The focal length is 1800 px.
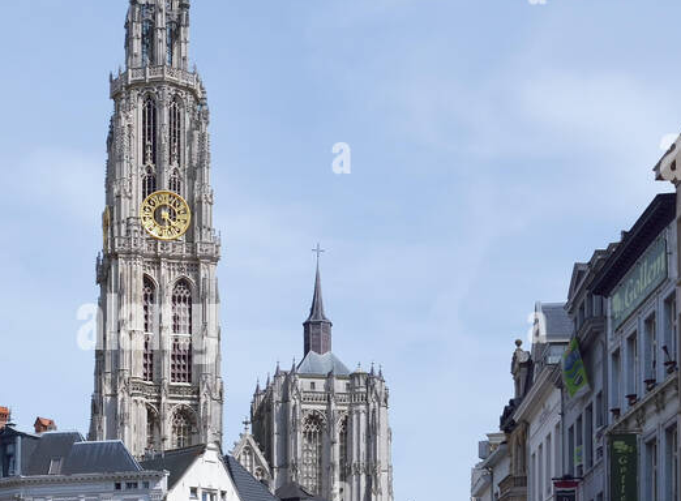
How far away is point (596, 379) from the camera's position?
5015 centimetres

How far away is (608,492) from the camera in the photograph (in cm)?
4266

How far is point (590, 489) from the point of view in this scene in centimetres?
5047

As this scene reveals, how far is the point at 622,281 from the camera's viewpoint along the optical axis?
45.6 m

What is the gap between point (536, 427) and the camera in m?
63.0

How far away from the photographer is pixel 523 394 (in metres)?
69.7

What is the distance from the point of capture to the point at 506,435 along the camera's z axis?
2939 inches

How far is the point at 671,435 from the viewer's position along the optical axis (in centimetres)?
3957
